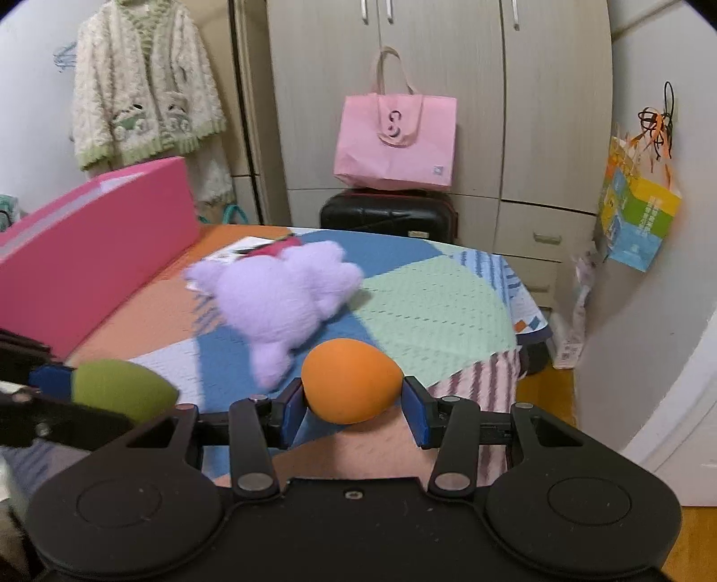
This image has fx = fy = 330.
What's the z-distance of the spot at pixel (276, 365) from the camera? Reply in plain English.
Maybe 0.187 m.
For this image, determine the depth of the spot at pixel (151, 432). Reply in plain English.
Roughly 0.076 m.
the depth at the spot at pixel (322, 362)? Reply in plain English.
Looks like 0.134 m.
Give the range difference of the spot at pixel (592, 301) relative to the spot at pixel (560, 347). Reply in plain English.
About -0.127 m.
